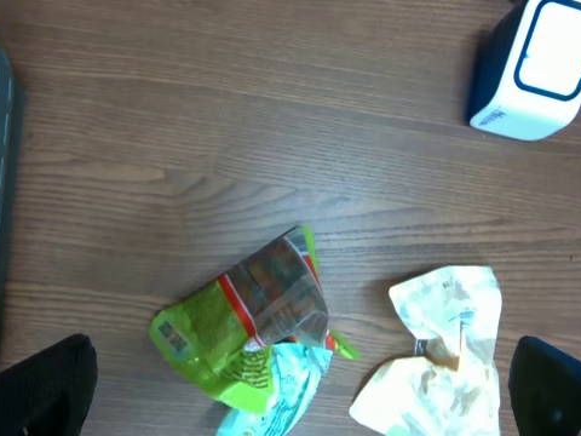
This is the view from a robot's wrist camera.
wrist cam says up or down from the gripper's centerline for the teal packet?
down
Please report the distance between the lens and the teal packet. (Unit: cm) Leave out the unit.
34.2
